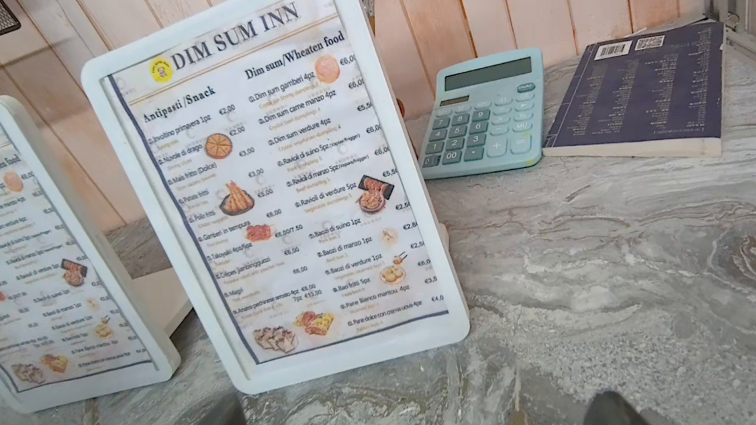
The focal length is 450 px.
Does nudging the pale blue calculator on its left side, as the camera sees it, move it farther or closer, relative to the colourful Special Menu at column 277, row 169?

farther

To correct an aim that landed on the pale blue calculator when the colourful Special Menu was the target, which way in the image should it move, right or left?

left

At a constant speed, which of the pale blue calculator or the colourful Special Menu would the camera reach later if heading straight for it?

the pale blue calculator

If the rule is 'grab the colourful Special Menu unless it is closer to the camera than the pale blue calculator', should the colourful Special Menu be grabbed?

no

